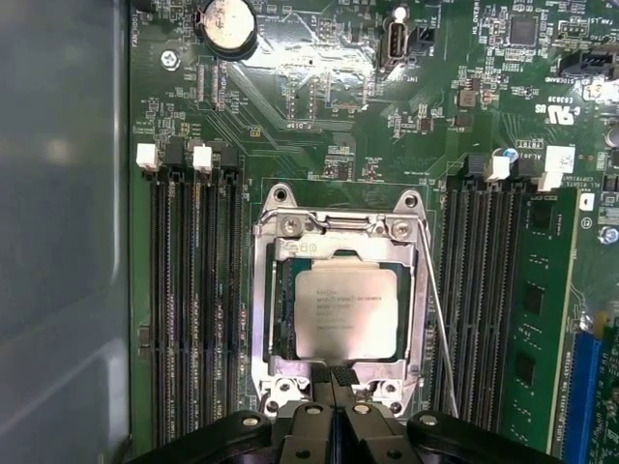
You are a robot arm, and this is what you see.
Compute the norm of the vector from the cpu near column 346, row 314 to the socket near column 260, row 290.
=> Somewhere around 1.5 inches.
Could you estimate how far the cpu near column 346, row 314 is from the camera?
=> Close to 6.4 inches.
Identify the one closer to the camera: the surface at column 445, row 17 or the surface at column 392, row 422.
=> The closer one is the surface at column 392, row 422.
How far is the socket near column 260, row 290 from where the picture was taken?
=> About 6.5 inches from the camera.
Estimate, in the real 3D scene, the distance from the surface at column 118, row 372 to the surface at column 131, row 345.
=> About 0.5 inches, straight-line.
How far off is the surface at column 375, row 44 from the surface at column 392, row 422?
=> Just about 5.6 inches.
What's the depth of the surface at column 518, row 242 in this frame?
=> Looks like 6.6 inches.
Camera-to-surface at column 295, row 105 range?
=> Depth: 6.3 inches.
